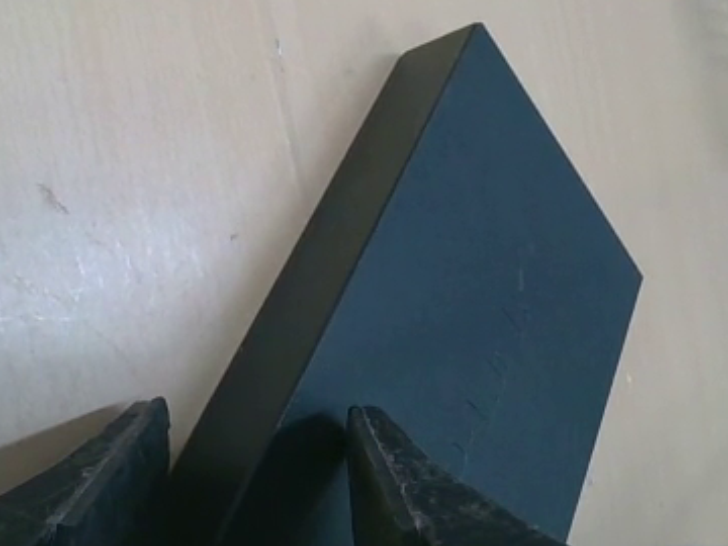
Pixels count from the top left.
the spot at pixel (676, 514) z distance from camera ... 304mm
distance camera to the spot at pixel (662, 451) ... 301mm
Euclidean the flat matte-black rectangular plastic switch at (443, 342)–the spot at pixel (247, 259) ... 45mm
the flat matte-black rectangular plastic switch at (443, 342) z distance from camera ... 170mm
the spot at pixel (601, 128) z distance from camera ... 293mm
viewer distance to the spot at pixel (201, 324) ... 157mm
the spot at pixel (443, 397) distance to camera ... 168mm
